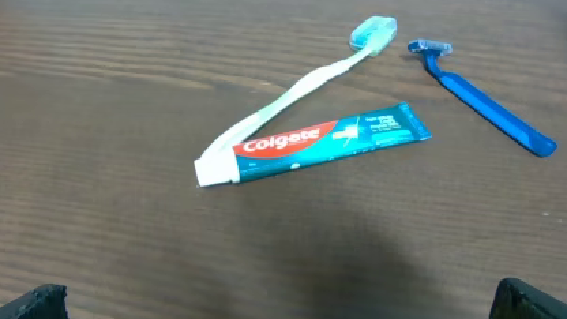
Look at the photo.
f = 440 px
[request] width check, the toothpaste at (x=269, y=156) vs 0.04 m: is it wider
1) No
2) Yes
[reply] 1
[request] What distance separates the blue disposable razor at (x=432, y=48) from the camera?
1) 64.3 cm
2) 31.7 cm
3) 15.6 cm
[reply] 2
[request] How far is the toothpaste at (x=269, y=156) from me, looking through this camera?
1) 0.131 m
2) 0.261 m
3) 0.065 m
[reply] 2
